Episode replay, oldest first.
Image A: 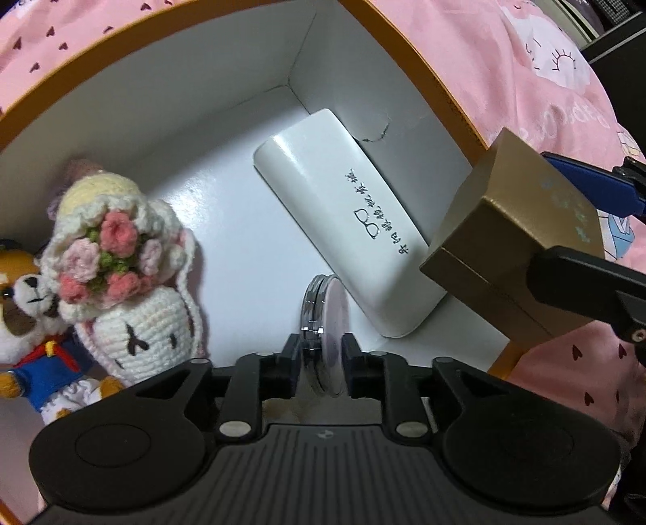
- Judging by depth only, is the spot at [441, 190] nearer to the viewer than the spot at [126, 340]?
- No
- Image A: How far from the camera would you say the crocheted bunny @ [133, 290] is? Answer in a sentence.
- The camera is separated from the crocheted bunny @ [133, 290] by 0.113 meters.
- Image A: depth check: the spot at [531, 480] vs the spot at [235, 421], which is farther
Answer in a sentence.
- From the camera's viewpoint, the farther of the spot at [531, 480] and the spot at [235, 421] is the spot at [235, 421].
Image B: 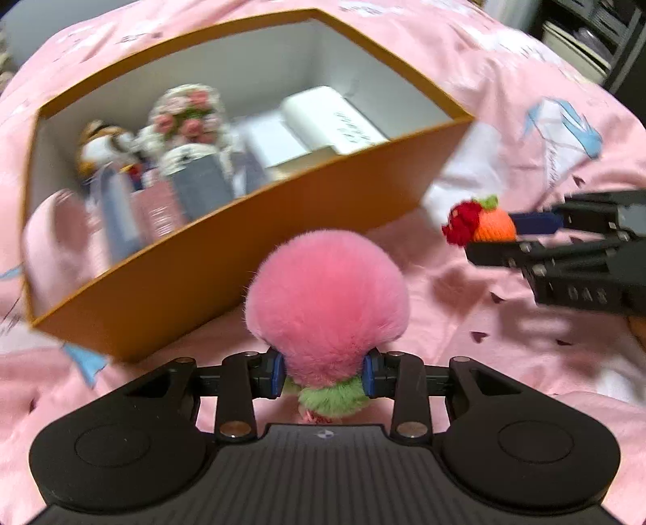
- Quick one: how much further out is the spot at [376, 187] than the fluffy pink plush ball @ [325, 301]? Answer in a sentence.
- The camera's distance to the spot at [376, 187] is greater than its distance to the fluffy pink plush ball @ [325, 301] by 0.075 meters.
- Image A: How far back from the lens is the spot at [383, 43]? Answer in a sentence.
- The picture puts the spot at [383, 43] at a depth of 0.126 meters.
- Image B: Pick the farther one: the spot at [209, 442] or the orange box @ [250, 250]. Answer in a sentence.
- As for the spot at [209, 442] and the orange box @ [250, 250], the farther away is the orange box @ [250, 250].
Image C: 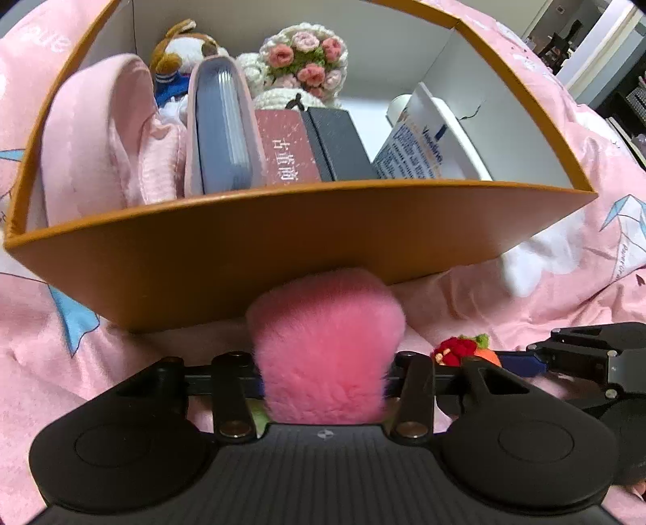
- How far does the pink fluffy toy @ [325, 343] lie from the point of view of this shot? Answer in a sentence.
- The scene depth at the pink fluffy toy @ [325, 343] is 0.096 meters.
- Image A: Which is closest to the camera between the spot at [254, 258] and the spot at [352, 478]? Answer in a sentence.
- Out of the spot at [254, 258] and the spot at [352, 478], closest to the camera is the spot at [352, 478].
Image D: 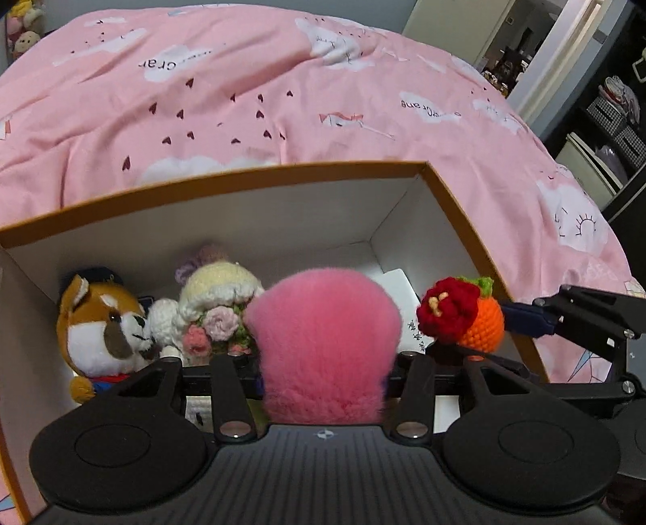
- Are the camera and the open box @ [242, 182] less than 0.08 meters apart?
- No
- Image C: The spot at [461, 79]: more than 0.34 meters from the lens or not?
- No
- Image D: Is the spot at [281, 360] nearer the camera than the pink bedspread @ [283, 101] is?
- Yes
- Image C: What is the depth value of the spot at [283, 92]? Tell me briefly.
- The spot at [283, 92] is at a depth of 0.164 meters.
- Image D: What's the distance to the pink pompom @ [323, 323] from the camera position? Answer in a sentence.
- From the lens, the pink pompom @ [323, 323] is about 0.098 meters away.
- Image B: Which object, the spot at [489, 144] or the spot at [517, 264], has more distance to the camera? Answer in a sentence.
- Looking at the spot at [489, 144] and the spot at [517, 264], the one further back is the spot at [489, 144].
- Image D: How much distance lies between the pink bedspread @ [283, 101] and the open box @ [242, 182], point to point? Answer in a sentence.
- As the crow flies, the pink bedspread @ [283, 101] to the open box @ [242, 182] is 0.293 meters.
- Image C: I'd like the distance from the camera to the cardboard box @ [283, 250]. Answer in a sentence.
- The z-distance from the camera to the cardboard box @ [283, 250] is 0.092 meters.
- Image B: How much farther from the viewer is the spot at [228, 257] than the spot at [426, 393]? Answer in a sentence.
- The distance from the camera to the spot at [228, 257] exceeds that to the spot at [426, 393] by 0.076 meters.
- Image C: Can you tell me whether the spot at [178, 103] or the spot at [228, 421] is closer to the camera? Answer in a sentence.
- Depth-wise, of the spot at [178, 103] and the spot at [228, 421], the nearer is the spot at [228, 421].
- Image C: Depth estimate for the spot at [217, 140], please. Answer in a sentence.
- Measured from the camera, the spot at [217, 140] is 0.084 meters away.
